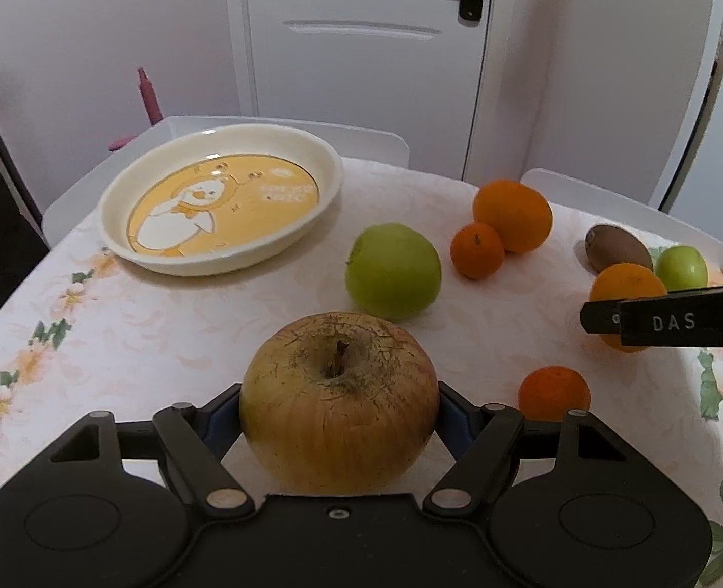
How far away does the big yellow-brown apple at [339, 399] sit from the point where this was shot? about 109 millimetres
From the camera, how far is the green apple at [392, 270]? about 198 millimetres
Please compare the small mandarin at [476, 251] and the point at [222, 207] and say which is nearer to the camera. the small mandarin at [476, 251]
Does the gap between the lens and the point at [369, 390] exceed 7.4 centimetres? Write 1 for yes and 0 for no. 1
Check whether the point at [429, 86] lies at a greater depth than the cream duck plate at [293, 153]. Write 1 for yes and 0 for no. 1
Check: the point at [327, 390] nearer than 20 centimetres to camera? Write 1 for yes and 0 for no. 1
